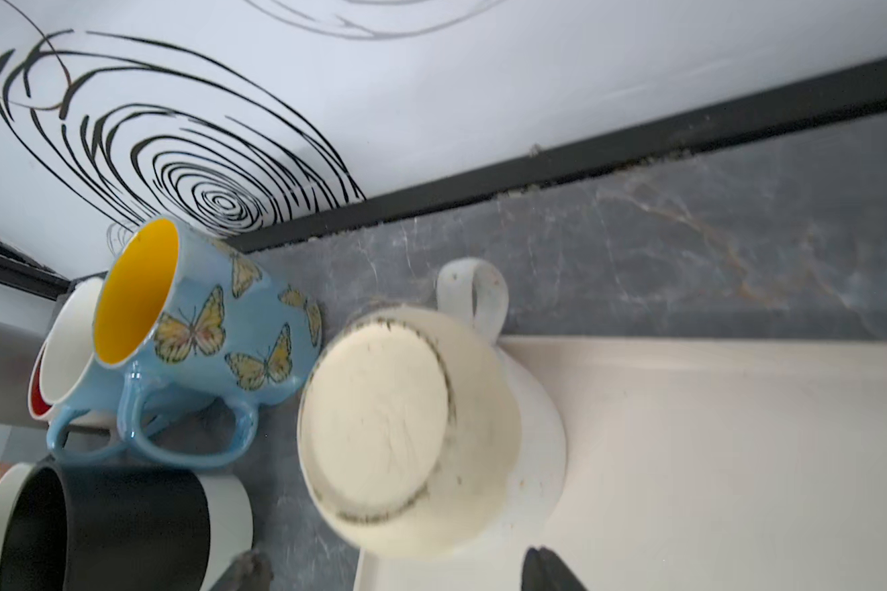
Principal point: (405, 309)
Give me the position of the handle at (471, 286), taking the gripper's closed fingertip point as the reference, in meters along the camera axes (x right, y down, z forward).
(0.034, -0.062, 0.103)
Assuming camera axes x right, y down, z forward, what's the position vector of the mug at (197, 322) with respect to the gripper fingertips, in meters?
(-0.103, -0.047, 0.143)
